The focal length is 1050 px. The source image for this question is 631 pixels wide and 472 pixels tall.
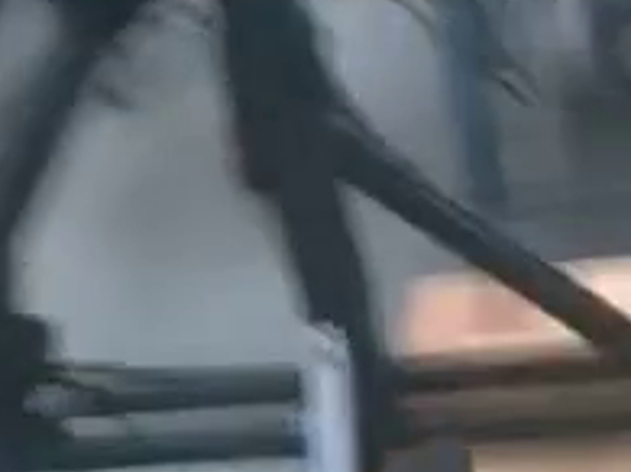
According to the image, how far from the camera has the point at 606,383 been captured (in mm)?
661

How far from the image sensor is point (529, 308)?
0.740 meters

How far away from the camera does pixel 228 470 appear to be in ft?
2.379

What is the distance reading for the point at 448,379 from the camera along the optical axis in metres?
0.693

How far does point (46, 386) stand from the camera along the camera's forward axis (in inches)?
28.02

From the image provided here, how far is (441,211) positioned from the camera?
616 mm
